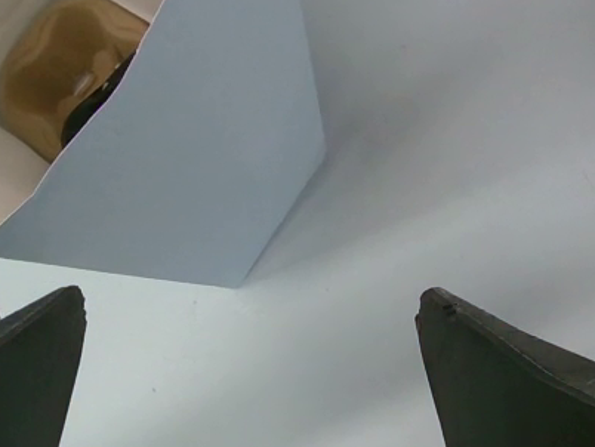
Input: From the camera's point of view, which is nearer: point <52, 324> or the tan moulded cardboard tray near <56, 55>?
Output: It's point <52, 324>.
